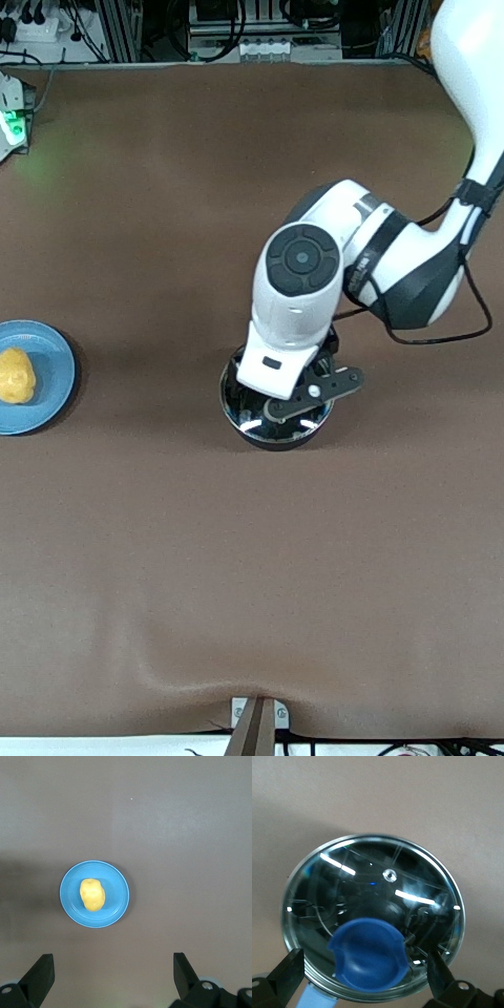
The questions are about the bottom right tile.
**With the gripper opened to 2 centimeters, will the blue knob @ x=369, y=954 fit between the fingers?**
no

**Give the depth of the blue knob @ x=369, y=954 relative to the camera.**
~15.2 centimeters

